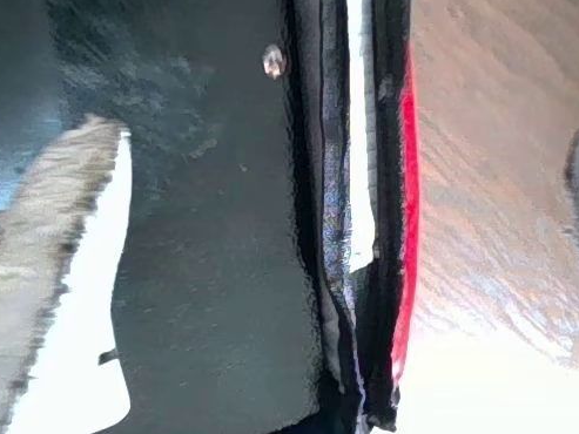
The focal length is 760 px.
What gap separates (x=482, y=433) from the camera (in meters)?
0.530

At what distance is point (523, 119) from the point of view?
446mm

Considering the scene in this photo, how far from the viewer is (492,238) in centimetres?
47.0

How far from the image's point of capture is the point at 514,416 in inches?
21.25

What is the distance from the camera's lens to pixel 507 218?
0.469 meters

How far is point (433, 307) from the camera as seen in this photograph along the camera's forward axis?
0.469 meters

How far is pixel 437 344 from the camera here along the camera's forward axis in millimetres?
480

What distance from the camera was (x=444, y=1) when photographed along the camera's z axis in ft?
1.293
